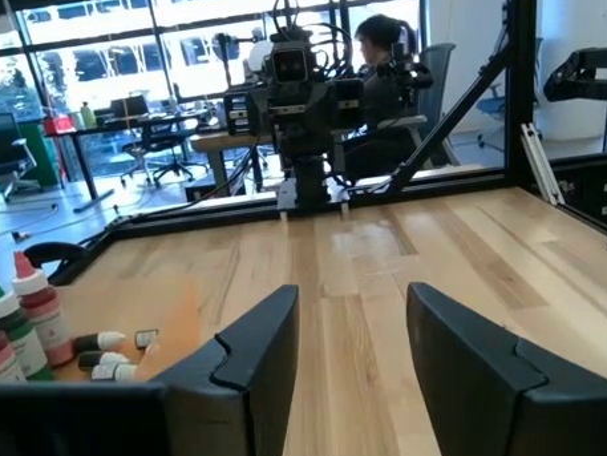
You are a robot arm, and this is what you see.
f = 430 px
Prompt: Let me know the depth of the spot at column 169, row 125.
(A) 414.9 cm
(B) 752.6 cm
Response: (A) 414.9 cm

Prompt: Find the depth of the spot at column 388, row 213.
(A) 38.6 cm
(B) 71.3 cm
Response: (B) 71.3 cm

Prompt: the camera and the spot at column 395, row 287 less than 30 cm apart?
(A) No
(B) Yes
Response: (A) No

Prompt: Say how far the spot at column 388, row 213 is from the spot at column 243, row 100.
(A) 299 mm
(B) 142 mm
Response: (A) 299 mm

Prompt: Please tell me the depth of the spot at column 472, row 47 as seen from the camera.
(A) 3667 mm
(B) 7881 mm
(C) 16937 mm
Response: (A) 3667 mm

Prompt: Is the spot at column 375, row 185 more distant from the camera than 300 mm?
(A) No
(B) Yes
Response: (B) Yes

